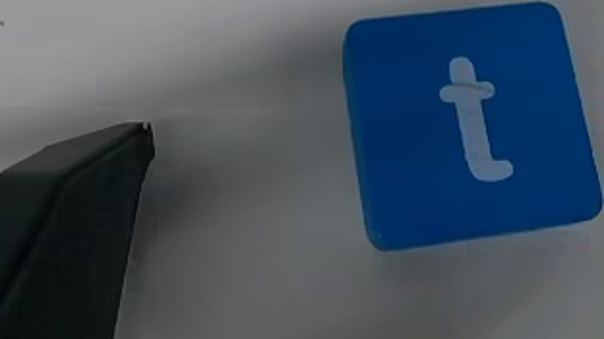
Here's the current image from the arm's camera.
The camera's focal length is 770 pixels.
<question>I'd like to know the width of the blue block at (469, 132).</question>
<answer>35 millimeters</answer>
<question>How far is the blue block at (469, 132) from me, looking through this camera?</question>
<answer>114 millimeters</answer>
